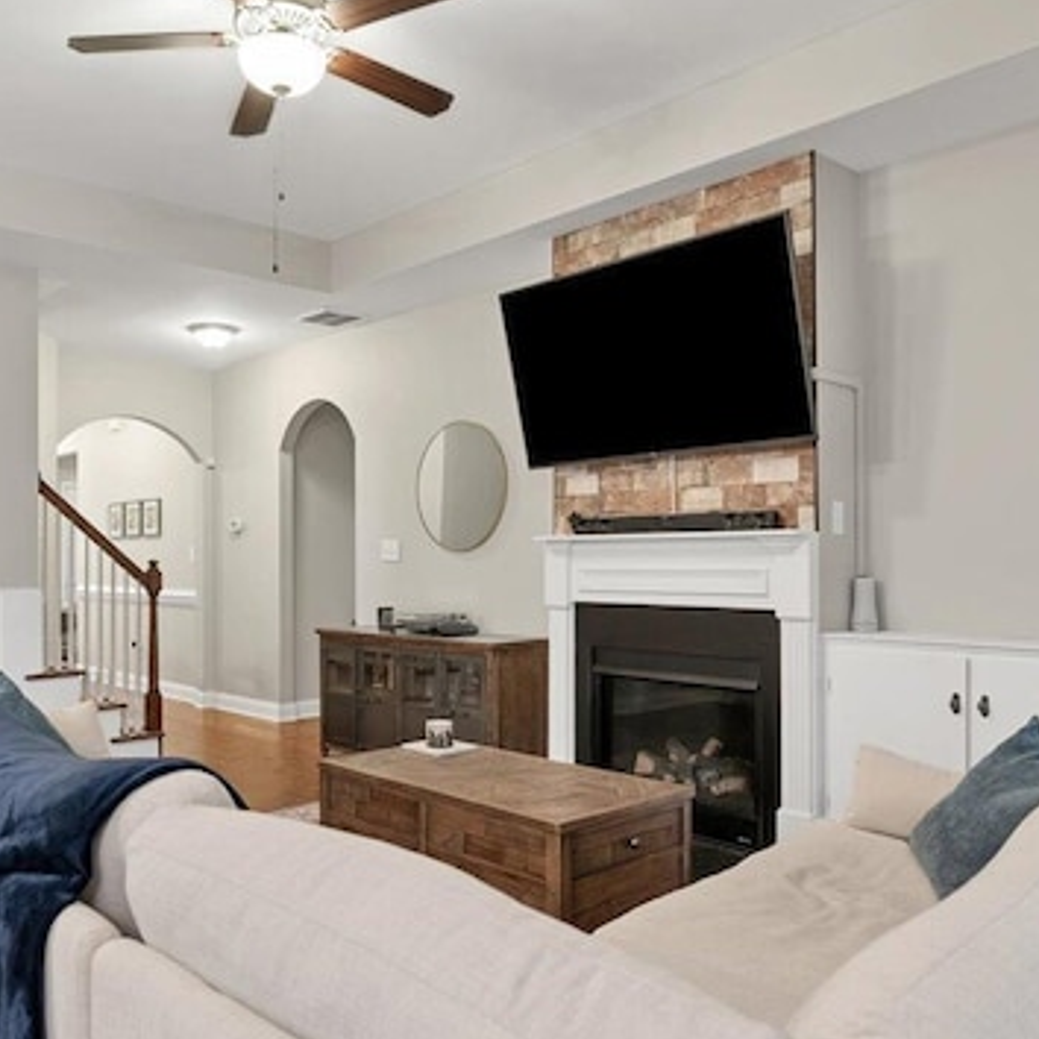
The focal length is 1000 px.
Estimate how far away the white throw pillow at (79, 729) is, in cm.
243.3
